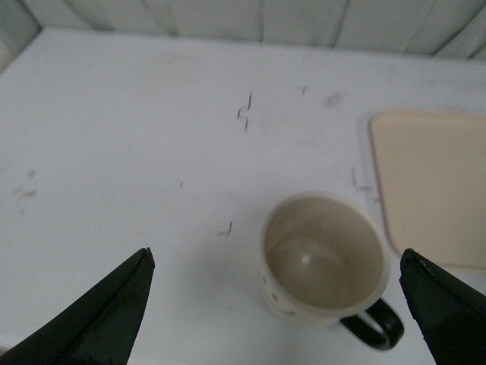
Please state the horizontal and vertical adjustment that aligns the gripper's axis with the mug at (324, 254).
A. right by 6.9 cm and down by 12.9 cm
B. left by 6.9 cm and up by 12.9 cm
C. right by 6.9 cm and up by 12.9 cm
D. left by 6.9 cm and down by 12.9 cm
A
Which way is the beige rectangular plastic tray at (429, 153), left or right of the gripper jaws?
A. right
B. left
A
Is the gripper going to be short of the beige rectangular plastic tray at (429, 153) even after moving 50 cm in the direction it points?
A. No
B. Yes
A
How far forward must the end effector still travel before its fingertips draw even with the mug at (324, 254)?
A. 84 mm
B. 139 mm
B
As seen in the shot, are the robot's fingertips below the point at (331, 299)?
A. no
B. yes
A
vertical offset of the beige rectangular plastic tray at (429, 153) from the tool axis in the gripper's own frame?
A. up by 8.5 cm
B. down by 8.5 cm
B
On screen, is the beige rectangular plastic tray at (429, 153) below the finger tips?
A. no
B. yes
A
